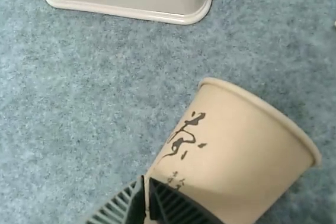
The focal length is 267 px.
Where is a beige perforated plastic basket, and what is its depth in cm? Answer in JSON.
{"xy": [134, 4], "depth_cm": 21.4}
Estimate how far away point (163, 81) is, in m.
0.203
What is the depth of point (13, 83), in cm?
22.1
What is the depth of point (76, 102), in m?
0.209
